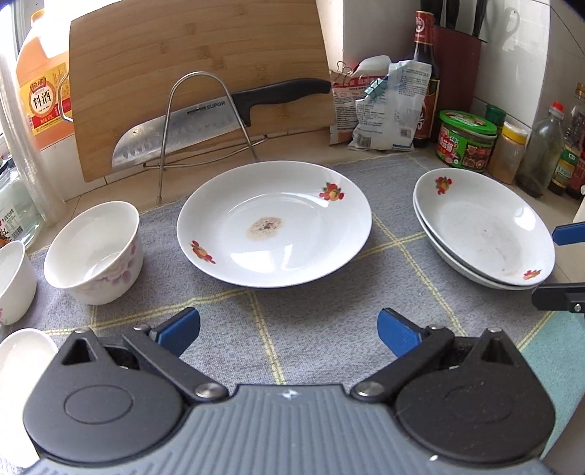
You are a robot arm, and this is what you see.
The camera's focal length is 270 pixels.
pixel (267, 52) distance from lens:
28.6 centimeters
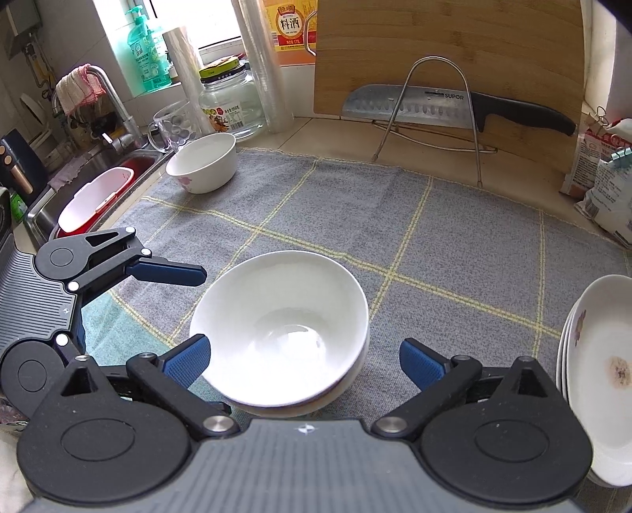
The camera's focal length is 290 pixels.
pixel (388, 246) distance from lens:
27.6 centimeters
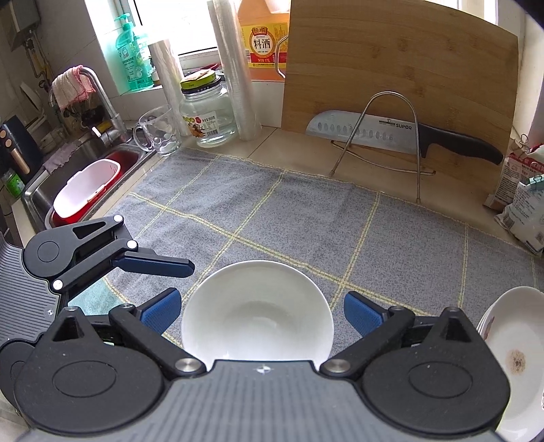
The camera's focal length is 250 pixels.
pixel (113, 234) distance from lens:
15.9 centimeters
